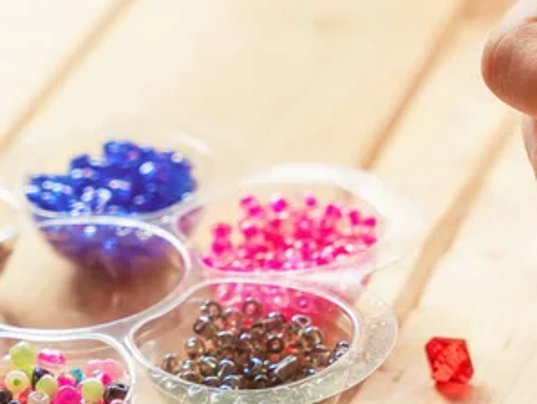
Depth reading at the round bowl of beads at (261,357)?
44.2 centimeters

